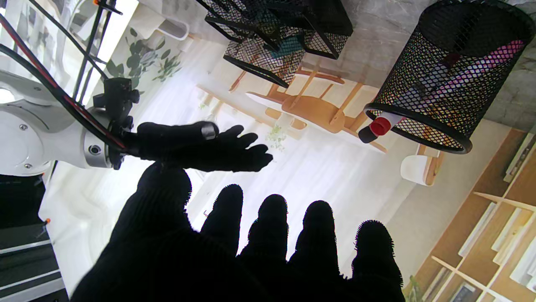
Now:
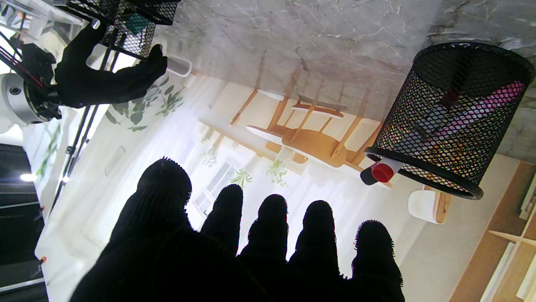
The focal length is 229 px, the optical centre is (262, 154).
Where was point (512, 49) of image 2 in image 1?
[516, 5]
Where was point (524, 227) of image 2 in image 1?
[506, 189]
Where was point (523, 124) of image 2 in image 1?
[518, 88]
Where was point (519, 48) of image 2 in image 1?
[523, 3]
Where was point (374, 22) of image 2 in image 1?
out of view
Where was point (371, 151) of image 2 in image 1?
[371, 106]
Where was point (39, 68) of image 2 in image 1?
moved
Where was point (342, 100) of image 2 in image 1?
[344, 66]
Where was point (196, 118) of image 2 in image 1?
[194, 84]
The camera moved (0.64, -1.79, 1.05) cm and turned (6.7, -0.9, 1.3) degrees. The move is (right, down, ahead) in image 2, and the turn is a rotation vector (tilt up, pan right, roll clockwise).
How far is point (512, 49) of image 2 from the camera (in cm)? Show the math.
Match in image 1: (516, 5)
Lens distortion: too large to triangulate
Depth by eye ≈ 15.0 cm
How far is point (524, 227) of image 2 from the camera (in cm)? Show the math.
Match in image 1: (506, 189)
Lens distortion: too large to triangulate
Depth by eye ≈ 28.6 cm
